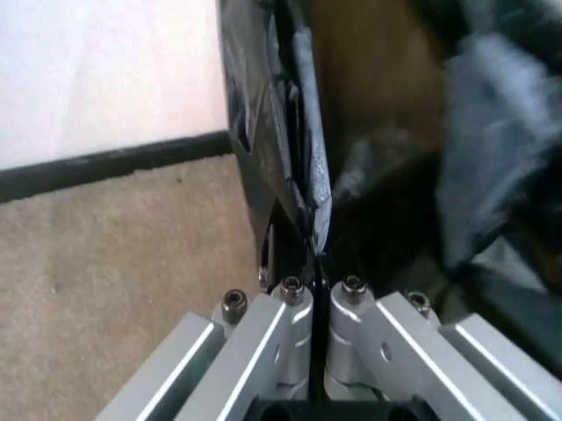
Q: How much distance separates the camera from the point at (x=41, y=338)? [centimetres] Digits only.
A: 41.6
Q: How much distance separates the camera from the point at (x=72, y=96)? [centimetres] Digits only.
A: 40.5
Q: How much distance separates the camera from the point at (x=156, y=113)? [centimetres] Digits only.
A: 46.9
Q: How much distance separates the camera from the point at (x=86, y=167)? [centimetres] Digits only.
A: 49.3
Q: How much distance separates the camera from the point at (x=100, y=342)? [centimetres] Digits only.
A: 42.6
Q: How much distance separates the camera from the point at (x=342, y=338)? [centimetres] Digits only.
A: 9.2
